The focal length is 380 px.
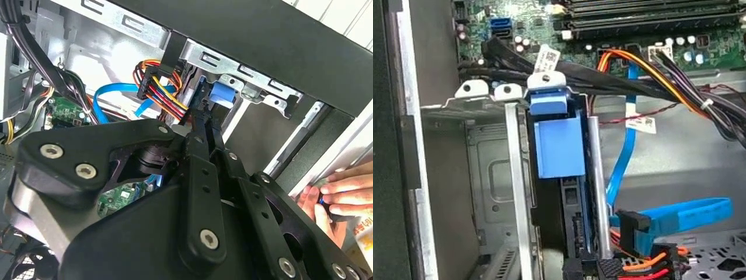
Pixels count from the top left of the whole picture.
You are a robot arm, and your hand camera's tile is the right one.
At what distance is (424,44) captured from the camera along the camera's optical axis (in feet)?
0.763

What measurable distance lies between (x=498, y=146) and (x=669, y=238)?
17.0 centimetres

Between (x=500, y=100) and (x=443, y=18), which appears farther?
(x=443, y=18)

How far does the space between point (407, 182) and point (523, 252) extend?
0.061 m

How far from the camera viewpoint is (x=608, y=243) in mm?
181

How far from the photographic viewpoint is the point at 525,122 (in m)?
0.176

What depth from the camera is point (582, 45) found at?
0.304m

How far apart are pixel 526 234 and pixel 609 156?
165 mm

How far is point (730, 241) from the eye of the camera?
1.051ft

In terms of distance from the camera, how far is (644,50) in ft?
0.951

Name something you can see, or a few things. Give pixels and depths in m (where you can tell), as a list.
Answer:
- blue flat cable [683, 213]
- disk [555, 137]: 0.170 m
- black power plug [674, 269]: 0.180 m

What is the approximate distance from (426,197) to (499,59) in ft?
0.420

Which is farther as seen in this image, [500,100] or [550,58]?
[550,58]

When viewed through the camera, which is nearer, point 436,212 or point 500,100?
point 500,100

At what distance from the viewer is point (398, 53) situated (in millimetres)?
160

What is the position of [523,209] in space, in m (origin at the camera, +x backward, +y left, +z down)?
(-0.175, 0.017, 0.032)

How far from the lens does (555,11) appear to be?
290 mm

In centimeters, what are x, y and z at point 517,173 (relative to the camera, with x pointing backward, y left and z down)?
(-17.4, 1.9, 1.5)
